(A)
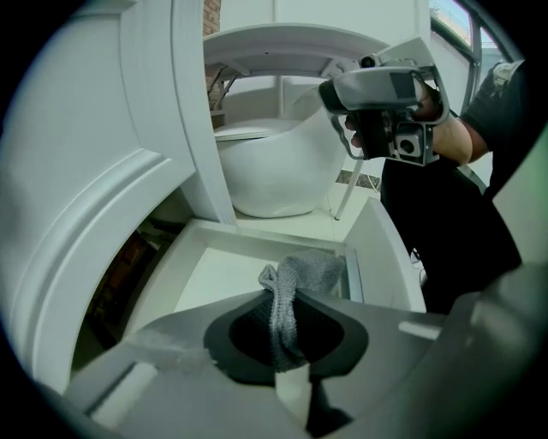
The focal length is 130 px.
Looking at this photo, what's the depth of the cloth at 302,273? 11.4 centimetres.
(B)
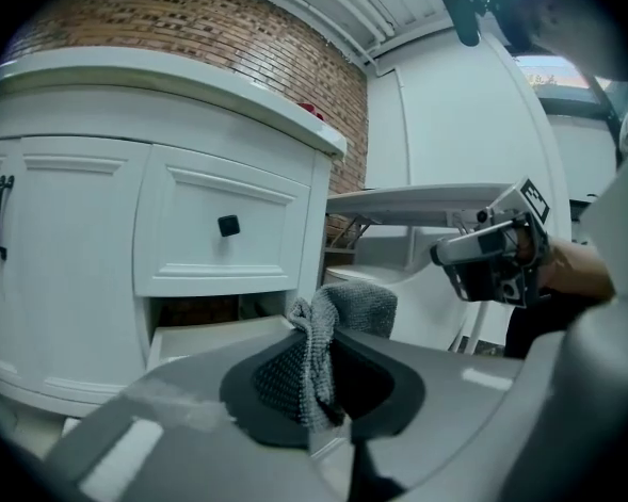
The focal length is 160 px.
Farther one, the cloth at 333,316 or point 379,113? Point 379,113.
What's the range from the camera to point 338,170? 106.1 centimetres.
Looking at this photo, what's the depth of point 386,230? 109.0 centimetres.
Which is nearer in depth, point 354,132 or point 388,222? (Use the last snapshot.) Point 388,222.
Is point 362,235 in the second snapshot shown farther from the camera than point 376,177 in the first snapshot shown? Yes.
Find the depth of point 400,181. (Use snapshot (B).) 104.9 centimetres.
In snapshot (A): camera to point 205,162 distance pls 14.6 centimetres.
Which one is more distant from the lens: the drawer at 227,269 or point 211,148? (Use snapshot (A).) The drawer at 227,269.
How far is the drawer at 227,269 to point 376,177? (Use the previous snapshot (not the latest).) 117.4 centimetres.
